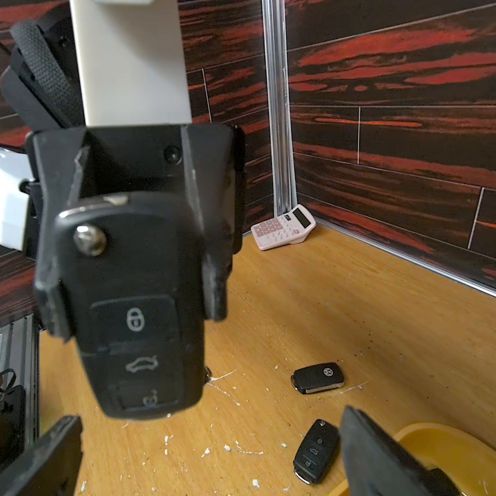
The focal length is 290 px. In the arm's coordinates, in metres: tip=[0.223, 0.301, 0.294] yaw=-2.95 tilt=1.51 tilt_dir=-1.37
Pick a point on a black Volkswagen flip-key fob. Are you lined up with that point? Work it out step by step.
Black Volkswagen flip-key fob: pixel (138, 347)
Where the gripper would land if lowered vertically: (206, 428)
Error right in the image ≈ -0.011 m
Error up in the image ≈ -0.002 m
Image right, in the arm's axes = (cos(yaw), sin(yaw)) = (cos(-2.95), sin(-2.95)) = (-0.982, -0.190)
Image up, in the arm's axes = (-sin(yaw), cos(yaw)) = (0.190, -0.982)
Move = error right × image right + error up × image up = -0.011 × (-0.982, -0.190) + (-0.002) × (0.190, -0.982) = (0.010, 0.004) m
Target = tip + move = (0.223, 0.301) + (0.010, 0.004) = (0.233, 0.305) m
Length of the move = √(0.010² + 0.004²) = 0.011 m
Lined up (within 0.02 m)? 0.011 < 0.02, so yes
